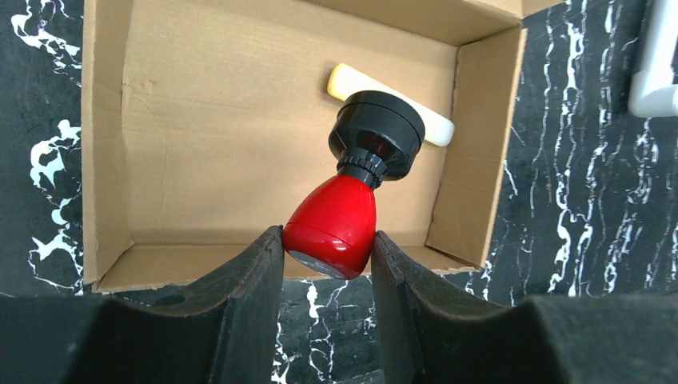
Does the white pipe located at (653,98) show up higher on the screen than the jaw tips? yes
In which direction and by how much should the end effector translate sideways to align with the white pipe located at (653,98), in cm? 35.1 centimeters to the right
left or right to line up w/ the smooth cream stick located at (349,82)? right
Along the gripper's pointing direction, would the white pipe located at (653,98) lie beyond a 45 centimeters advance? no
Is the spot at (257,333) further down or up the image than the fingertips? down
